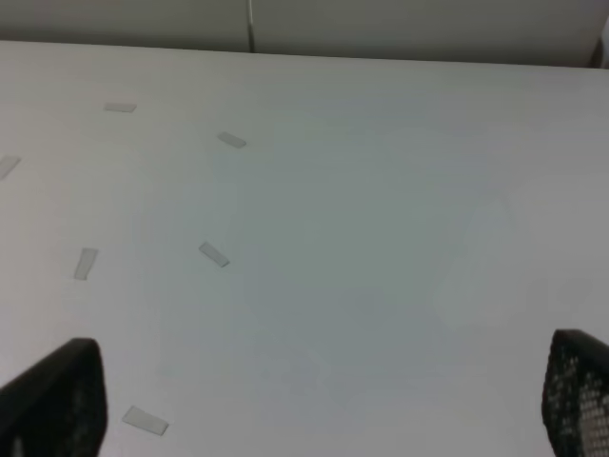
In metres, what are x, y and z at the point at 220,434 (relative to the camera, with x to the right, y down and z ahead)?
(-0.046, 0.114, 0.325)

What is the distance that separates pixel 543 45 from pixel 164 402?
1.829ft

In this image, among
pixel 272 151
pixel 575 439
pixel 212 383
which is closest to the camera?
pixel 575 439

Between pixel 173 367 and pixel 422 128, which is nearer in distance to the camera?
pixel 173 367

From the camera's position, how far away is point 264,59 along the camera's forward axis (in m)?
0.630

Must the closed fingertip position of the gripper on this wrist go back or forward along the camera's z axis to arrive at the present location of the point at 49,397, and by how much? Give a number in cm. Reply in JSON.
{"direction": "back", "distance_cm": 2.6}

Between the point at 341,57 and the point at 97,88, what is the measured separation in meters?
0.260

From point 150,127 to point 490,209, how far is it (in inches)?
12.37

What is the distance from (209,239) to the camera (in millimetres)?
436

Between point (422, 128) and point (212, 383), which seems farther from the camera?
point (422, 128)

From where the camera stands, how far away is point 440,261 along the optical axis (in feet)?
1.392

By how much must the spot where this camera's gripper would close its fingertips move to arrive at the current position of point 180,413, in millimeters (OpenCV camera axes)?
(-75, 74, 212)

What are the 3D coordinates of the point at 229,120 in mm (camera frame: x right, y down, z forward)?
(-70, -108, 552)

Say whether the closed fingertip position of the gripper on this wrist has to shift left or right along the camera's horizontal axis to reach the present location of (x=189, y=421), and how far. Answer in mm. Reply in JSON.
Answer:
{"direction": "left", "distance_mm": 69}

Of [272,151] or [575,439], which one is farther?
[272,151]

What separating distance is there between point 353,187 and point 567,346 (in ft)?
1.234

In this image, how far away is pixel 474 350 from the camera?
14.53 inches

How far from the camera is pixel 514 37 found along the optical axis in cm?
64.1

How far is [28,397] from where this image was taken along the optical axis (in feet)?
0.297

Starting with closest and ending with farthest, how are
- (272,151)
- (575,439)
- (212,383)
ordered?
(575,439) < (212,383) < (272,151)

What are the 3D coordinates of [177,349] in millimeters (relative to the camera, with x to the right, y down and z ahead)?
(-79, 74, 363)

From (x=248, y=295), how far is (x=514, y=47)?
0.450m

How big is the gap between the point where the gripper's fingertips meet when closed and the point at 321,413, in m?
0.229

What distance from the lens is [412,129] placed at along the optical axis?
0.542m

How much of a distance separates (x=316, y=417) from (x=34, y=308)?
0.658 feet

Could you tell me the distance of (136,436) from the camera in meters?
0.322

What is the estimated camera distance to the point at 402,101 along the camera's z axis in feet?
1.882
